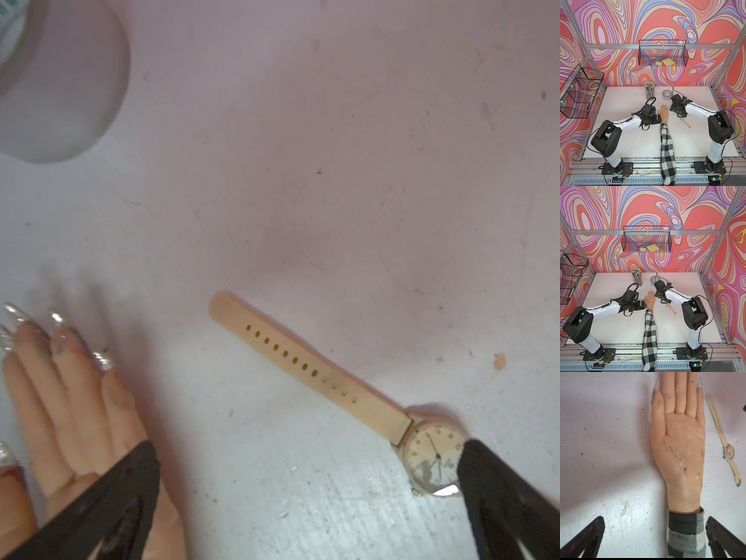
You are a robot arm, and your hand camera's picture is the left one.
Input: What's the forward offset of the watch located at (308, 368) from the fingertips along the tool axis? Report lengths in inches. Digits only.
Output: 2.3
